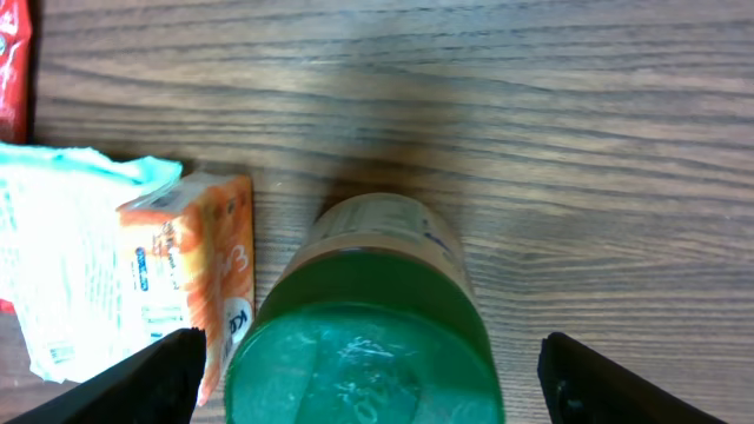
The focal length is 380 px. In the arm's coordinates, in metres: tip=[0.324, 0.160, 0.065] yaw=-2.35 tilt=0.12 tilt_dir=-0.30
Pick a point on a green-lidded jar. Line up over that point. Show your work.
Green-lidded jar: pixel (362, 352)
Where the gripper would land: (372, 350)
Gap right in the picture ~ -0.001 m
Gap up in the picture ~ 0.011 m
Picture right, in the arm's axes = (cos(yaw), sin(yaw)) = (cos(-2.35), sin(-2.35)) = (-0.703, -0.711)
Picture up, in the arm's axes = (-sin(yaw), cos(yaw)) = (0.711, -0.703)
Move = gap right * picture right + gap up * picture up = -0.001 * (-0.703, -0.711) + 0.011 * (0.711, -0.703) = (0.009, -0.007) m
New position = tip + move = (0.324, 0.160) + (0.009, -0.007) = (0.333, 0.153) m
Length of the move = sqrt(0.009**2 + (-0.007)**2) = 0.011 m
Lined up to begin with (within 0.02 m)? 0.011 < 0.02, so yes
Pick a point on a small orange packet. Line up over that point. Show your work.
Small orange packet: pixel (186, 229)
Where the gripper would land: (372, 350)
Gap right in the picture ~ -0.058 m
Gap up in the picture ~ 0.020 m
Picture right, in the arm's axes = (cos(yaw), sin(yaw)) = (cos(-2.35), sin(-2.35)) = (-0.703, -0.711)
Picture up, in the arm's axes = (-sin(yaw), cos(yaw)) = (0.711, -0.703)
Move = gap right * picture right + gap up * picture up = -0.058 * (-0.703, -0.711) + 0.020 * (0.711, -0.703) = (0.055, 0.027) m
New position = tip + move = (0.324, 0.160) + (0.055, 0.027) = (0.379, 0.187) m
Length of the move = sqrt(0.055**2 + 0.027**2) = 0.061 m
Lined up to begin with (within 0.02 m)? 0.061 >= 0.02, so no
